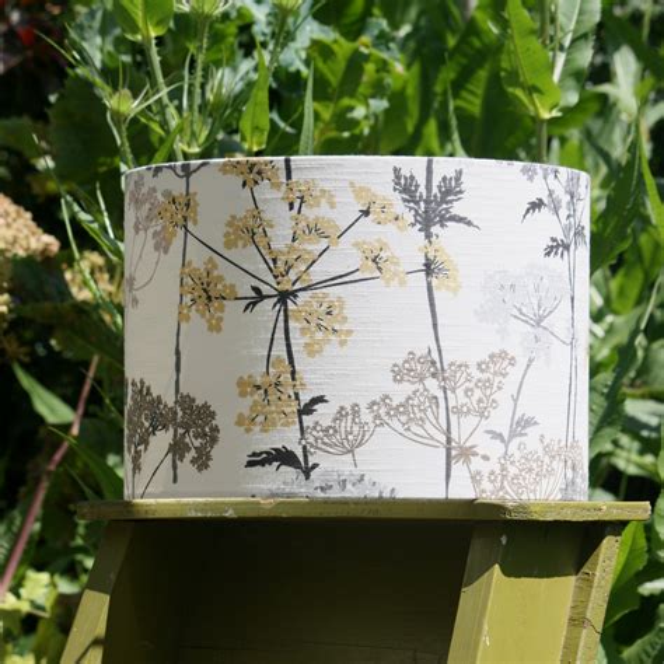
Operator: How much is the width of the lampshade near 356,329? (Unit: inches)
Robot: 11.6 in wide.
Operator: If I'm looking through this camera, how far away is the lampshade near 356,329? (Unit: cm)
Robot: 132.9 cm, roughly.
